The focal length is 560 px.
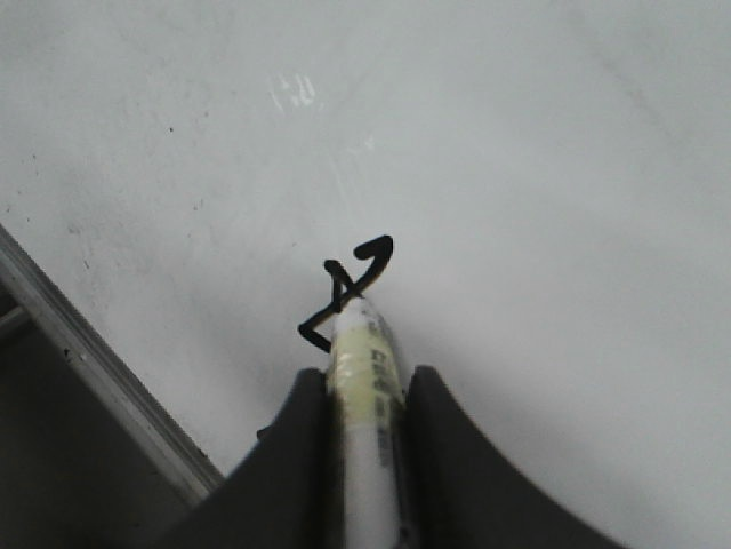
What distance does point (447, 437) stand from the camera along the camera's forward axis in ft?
0.280

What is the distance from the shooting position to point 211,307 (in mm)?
212

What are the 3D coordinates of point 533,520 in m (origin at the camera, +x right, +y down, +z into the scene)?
(0.019, 0.030, 0.065)

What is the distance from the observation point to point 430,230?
17.1 centimetres

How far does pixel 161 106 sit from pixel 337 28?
3.17 inches

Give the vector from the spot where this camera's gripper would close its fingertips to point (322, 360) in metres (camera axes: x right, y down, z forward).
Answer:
(-0.017, 0.002, 0.074)

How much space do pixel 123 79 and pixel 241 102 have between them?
2.41 inches

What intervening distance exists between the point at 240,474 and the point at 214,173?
0.491 ft

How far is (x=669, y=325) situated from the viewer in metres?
0.143

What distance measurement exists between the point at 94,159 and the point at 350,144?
123mm

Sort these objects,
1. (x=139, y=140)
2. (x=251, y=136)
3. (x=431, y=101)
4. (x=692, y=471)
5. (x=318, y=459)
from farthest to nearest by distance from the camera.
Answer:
(x=139, y=140) > (x=251, y=136) > (x=431, y=101) > (x=692, y=471) > (x=318, y=459)

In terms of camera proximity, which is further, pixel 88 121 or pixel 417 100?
pixel 88 121

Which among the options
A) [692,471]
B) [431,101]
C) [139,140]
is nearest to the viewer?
[692,471]

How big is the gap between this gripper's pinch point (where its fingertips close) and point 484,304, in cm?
6.1

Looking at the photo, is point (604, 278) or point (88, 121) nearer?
point (604, 278)

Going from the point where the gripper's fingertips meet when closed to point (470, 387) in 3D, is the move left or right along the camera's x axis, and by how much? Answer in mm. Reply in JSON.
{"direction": "right", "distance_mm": 29}

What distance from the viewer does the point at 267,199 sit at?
0.198 m

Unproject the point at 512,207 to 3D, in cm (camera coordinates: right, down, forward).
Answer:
(4.0, -1.6, 15.9)

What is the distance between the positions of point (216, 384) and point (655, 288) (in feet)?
0.505

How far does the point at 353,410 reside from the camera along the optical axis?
0.104m

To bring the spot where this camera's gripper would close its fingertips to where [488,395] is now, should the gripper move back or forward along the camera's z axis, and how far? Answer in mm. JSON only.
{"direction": "forward", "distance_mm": 48}

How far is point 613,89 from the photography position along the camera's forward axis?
145 millimetres

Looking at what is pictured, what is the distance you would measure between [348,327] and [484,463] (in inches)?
2.66

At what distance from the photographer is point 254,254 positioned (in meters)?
0.202

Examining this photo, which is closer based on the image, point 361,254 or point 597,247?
point 597,247

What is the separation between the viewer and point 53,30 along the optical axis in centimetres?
24.5

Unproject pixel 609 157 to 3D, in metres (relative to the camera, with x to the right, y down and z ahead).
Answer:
(0.062, -0.027, 0.147)
